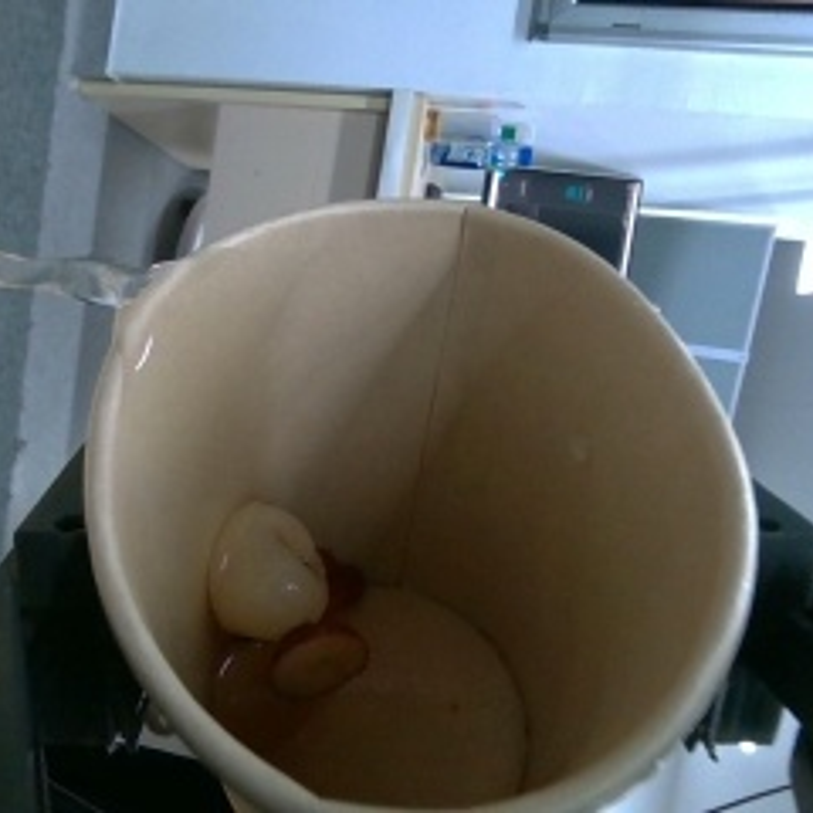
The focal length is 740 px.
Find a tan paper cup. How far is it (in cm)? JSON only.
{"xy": [394, 367], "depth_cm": 12.2}
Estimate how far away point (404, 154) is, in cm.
139.9
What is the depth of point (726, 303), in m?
1.957
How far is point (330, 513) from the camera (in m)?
0.145
